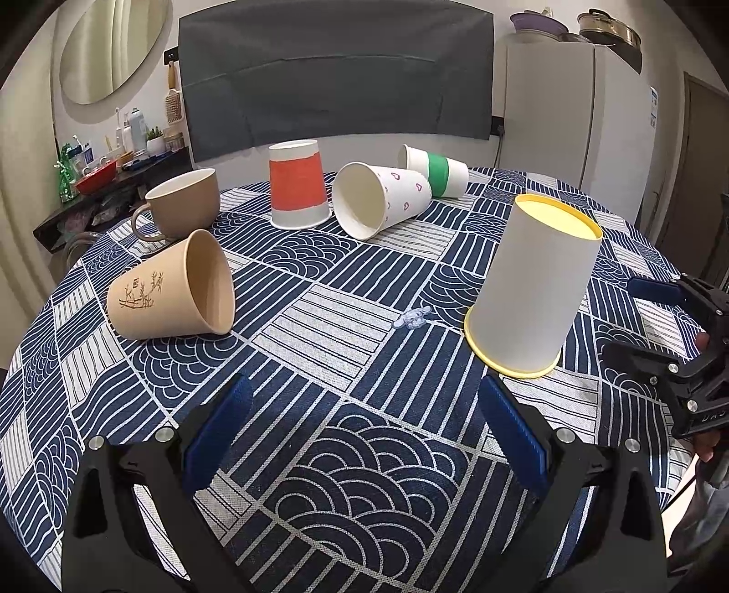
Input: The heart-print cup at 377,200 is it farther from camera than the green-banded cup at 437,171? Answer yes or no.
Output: no
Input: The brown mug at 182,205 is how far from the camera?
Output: 0.26 meters
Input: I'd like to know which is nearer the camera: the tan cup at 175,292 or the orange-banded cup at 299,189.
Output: the tan cup
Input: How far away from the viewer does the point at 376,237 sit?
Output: 0.28 meters
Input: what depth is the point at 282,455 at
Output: 0.12 meters
